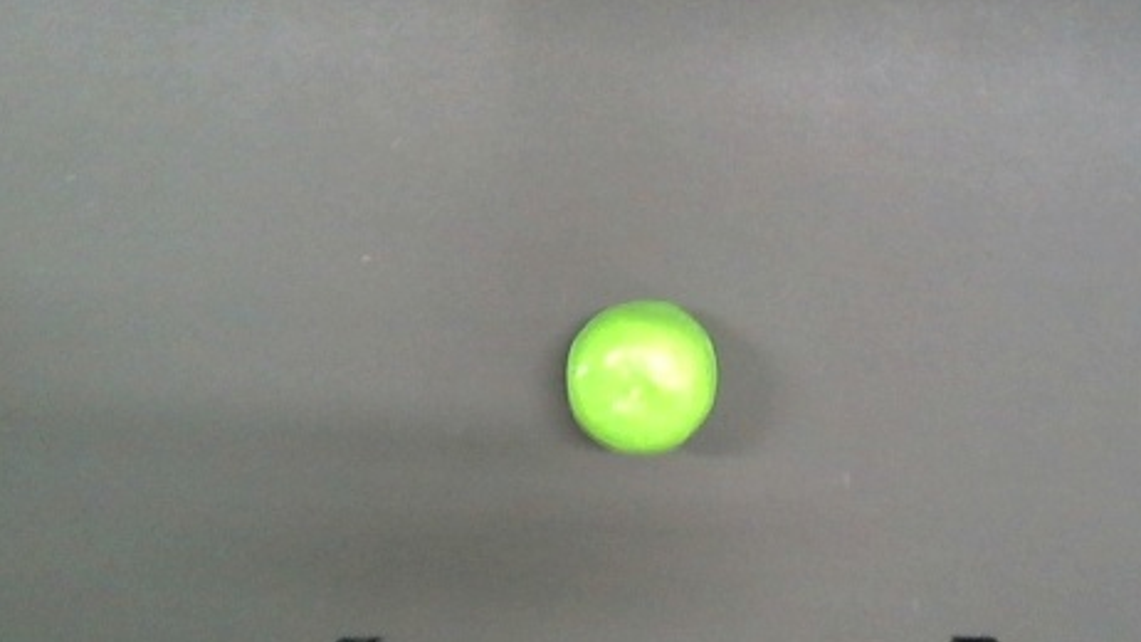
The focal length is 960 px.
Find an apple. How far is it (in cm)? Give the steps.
Position in the image: (643, 379)
Endpoints: (566, 379), (717, 379)
Size in the image = 717 - 566 = 151 px
Real size ≈ 7.6 cm
Depth = focal length × real size / size in the image = 960 × 7.6 / 151 = 48.3 cm
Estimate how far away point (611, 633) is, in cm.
55.6
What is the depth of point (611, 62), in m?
0.51
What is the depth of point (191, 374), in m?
0.53
